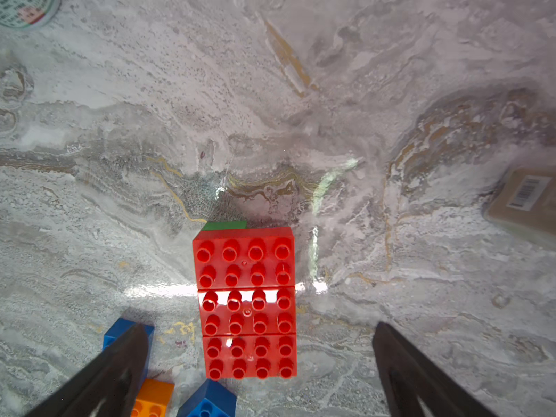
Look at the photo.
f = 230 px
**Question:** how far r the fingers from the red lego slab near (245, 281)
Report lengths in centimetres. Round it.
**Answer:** 6 cm.

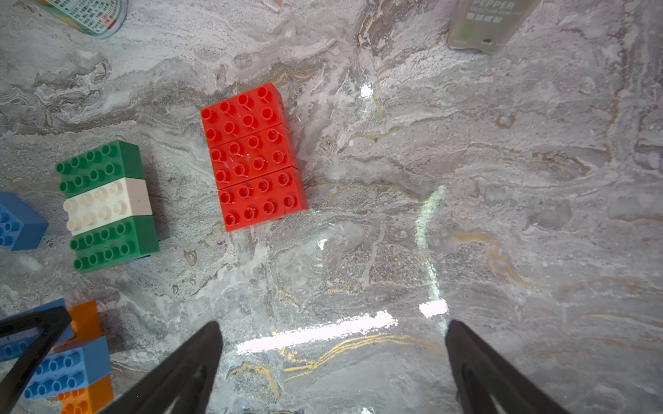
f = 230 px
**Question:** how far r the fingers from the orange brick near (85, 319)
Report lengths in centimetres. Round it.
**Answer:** 29 cm.

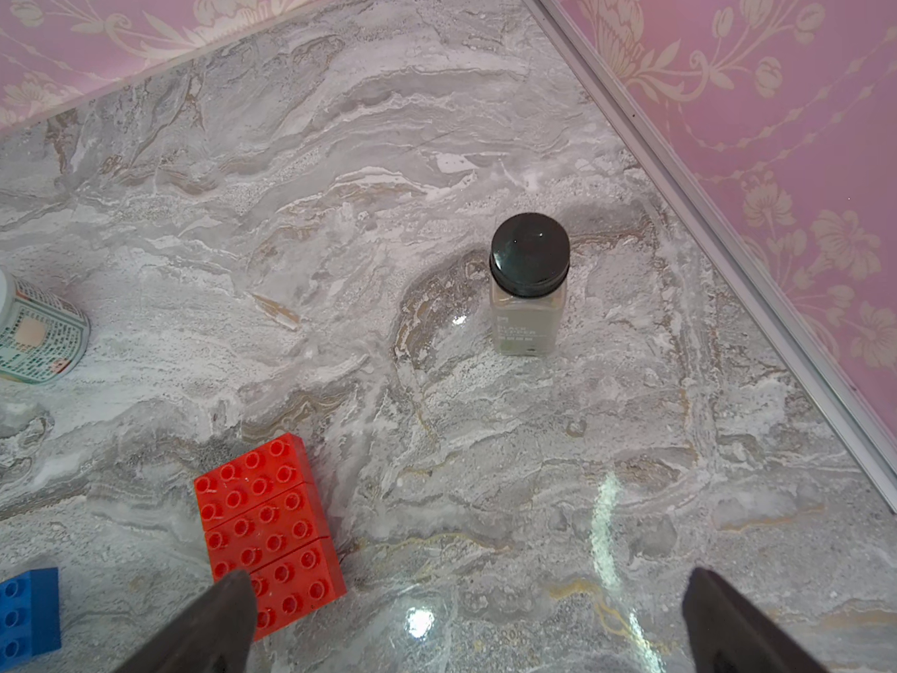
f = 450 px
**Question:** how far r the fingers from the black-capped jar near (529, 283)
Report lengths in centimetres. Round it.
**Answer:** 16 cm.

